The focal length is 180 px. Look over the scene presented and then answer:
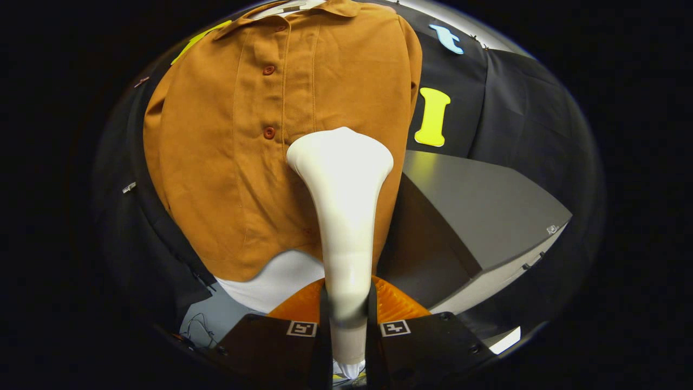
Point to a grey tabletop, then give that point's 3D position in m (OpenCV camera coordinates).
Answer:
(487, 200), at (0.173, -0.002, 0.176)

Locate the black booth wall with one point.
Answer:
(514, 97)

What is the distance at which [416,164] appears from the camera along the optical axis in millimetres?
267

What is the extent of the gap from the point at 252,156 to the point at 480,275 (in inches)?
10.40

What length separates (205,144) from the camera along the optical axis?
0.520ft

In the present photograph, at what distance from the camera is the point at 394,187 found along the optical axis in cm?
22.9

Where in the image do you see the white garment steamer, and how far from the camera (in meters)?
(342, 216), 0.114 meters

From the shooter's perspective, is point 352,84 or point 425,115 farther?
point 425,115

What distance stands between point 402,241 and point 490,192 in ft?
0.526

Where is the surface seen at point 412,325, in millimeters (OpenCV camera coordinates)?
(30, 68, 61)

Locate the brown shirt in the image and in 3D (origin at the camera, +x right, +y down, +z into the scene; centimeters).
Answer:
(260, 151), at (-10.9, -6.9, 18.5)

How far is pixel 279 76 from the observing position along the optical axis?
139mm

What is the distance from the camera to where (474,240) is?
112 mm

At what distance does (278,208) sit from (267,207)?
0.050ft

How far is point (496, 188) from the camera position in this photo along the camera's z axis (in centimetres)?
21.9

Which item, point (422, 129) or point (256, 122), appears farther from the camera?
point (422, 129)

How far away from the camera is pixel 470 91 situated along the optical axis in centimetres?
56.1

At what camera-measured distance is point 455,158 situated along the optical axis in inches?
13.66

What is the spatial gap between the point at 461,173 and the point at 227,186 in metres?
0.359

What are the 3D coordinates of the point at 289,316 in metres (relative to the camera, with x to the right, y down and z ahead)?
(-0.034, 0.074, 0.076)

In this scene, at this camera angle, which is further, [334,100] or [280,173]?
[280,173]
